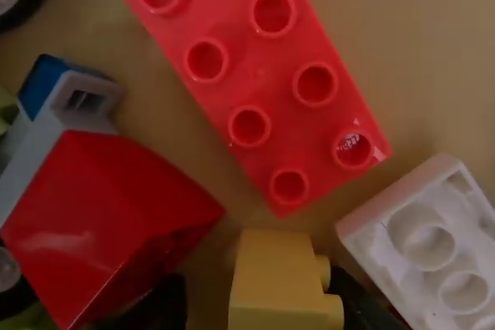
Determine how far the end effector tips are from the small yellow block seen at 277,302. Roughly is fine.
Answer:
0.03m
Looking down from my wrist, is the sloped red brick seen at 107,219 off to my left? Yes or no?
Answer:
yes
From where the fingers are now, what move reaches the black wheel seen at 2,277? Give all three directions. Roughly is fine.
Answer:
0.06m to the left, then 0.02m up, then 0.01m back
what depth is the flat red studded brick seen at 256,84 at
Roughly is fine.
Answer:
0.07m
